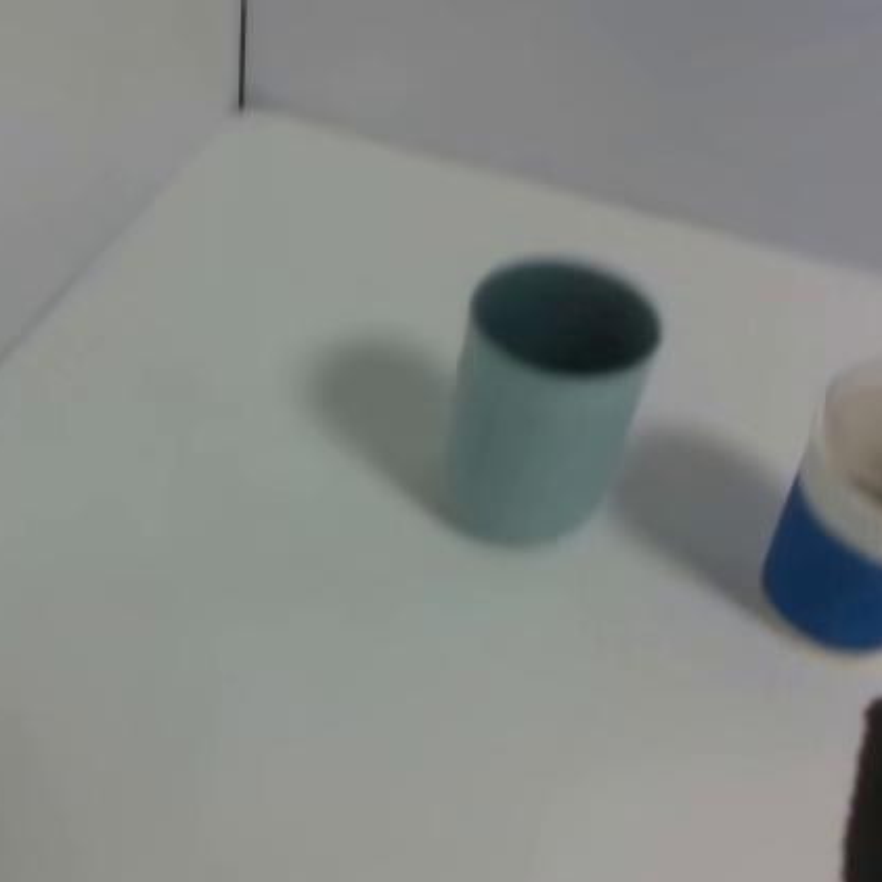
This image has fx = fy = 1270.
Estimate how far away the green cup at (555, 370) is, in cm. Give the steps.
True size ≈ 9.9 cm
Edges: (522, 544), (576, 266)
Size in pixels = sqrt((576 - 522)^2 + (544 - 266)^2) = 283 px
Depth = focal length * true size / size in pixels = 1270 * 9.9 / 283 = 44.4 cm
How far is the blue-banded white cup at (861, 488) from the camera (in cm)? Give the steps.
True size ≈ 9.5 cm
Edges: (861, 365), (861, 650)
Size in pixels = 650 - 365 = 285 px
Depth = focal length * true size / size in pixels = 1270 * 9.5 / 285 = 42.3 cm
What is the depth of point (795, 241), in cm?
61.5
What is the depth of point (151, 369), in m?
0.520
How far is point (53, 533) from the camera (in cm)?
45.3
